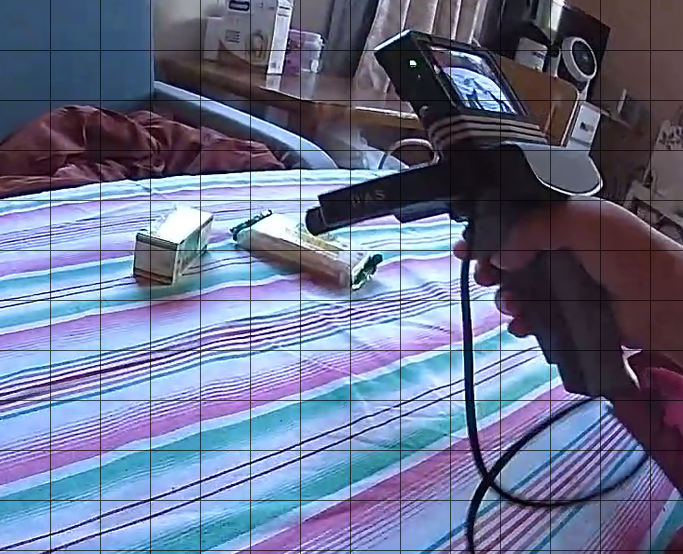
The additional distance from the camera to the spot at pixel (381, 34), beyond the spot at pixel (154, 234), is 130.1cm.
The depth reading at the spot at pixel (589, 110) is 218.8cm.
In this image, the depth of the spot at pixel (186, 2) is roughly 134.1cm.
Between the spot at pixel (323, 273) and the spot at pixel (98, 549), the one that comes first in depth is the spot at pixel (98, 549).
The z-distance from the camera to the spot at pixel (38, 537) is 16.3cm.
